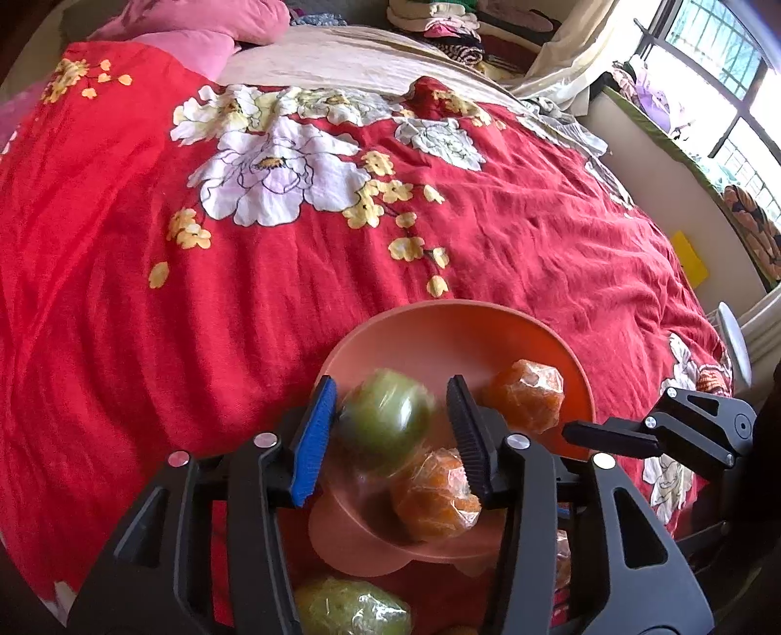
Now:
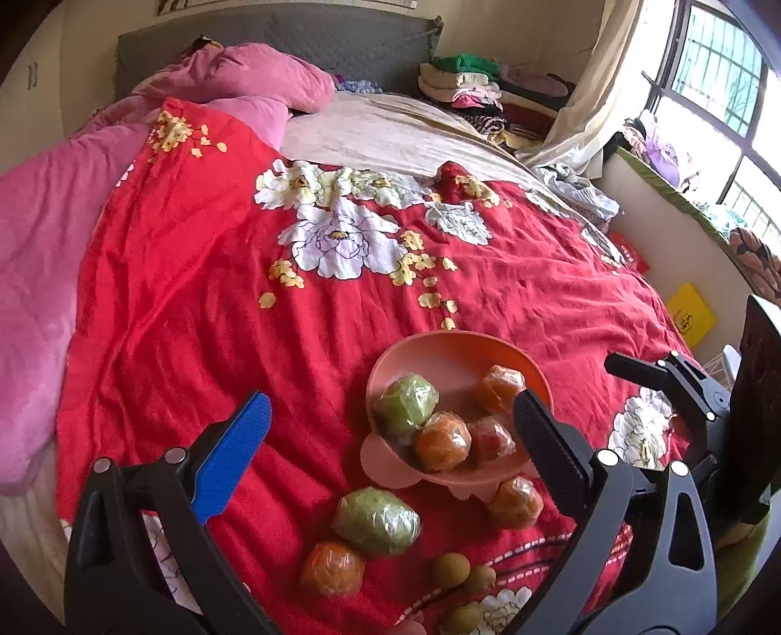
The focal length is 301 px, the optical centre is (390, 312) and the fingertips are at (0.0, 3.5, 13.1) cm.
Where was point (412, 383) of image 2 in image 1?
[385, 394]
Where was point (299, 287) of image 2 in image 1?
[203, 248]
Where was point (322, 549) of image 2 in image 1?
out of view
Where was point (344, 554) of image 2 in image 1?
out of view
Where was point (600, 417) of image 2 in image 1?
[640, 413]
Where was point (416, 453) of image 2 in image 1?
[397, 514]
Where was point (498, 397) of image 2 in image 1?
[528, 417]
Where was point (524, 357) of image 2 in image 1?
[550, 335]
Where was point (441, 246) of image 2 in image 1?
[420, 170]
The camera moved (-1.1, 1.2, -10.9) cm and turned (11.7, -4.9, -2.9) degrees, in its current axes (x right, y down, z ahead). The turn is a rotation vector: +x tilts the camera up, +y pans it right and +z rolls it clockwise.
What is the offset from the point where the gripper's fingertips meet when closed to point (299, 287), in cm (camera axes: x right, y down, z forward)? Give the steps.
Match in image 1: (203, 248)
Lens distortion: too large to triangulate
Estimated depth ≈ 27.5 cm
Right of the camera ≈ -8.5 cm
Down from the camera ≈ -2.3 cm
From the fingertips = (right, down, depth) - fingertips = (-8.5, -2.3, 27.5) - (0.0, 3.5, 13.1) = (-8.5, -5.8, 14.4) cm
Is that point where the fingertips would close? no
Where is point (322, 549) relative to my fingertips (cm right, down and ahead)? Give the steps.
Match in image 1: out of view, so can't triangulate
Estimated depth ≈ 13.6 cm
Right of the camera ≈ -4.0 cm
Down from the camera ≈ 14.2 cm
From the fingertips = (right, down, depth) - fingertips = (-4.0, 14.2, 13.6) - (0.0, 3.5, 13.1) = (-4.0, 10.7, 0.5) cm
Is that point where the fingertips would close? no
